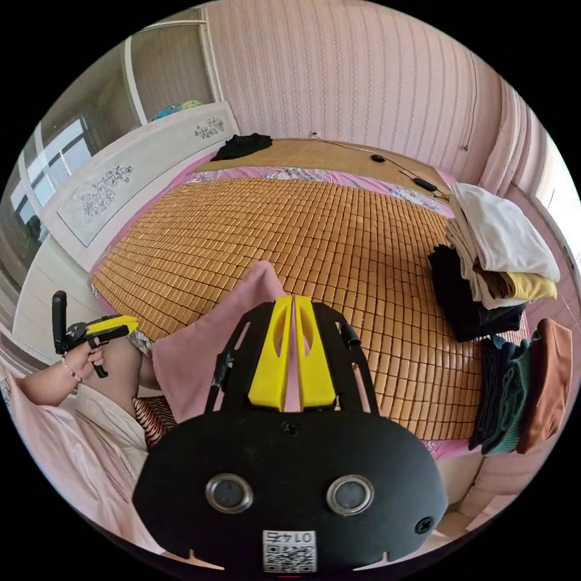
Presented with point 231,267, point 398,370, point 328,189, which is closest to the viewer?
point 398,370

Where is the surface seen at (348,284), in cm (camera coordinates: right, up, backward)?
(14.9, 3.3, -43.9)

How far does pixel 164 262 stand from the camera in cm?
52.7

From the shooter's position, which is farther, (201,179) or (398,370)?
(201,179)

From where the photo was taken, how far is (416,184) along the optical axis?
0.770 metres

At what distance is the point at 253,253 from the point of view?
0.515m

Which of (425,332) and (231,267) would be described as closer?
(425,332)

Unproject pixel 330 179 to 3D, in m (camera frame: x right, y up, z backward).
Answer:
(0.199, 0.614, -0.759)

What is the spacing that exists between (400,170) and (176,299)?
1486 mm

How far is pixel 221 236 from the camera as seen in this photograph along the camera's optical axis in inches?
22.36

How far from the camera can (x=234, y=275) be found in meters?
0.472

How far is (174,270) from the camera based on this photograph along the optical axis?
499 mm

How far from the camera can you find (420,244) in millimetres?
508

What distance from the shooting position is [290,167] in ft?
2.855

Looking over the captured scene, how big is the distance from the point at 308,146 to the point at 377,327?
62.13 inches

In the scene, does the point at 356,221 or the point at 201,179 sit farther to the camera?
the point at 201,179

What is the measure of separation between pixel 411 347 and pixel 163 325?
0.661 metres

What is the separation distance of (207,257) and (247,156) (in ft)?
3.784

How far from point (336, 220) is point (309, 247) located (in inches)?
6.83

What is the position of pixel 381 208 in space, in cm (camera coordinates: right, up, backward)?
(38.5, 37.9, -61.8)

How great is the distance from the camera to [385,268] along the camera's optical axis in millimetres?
463

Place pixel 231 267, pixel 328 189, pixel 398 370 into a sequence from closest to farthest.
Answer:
1. pixel 398 370
2. pixel 231 267
3. pixel 328 189

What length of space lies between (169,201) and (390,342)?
1.304m
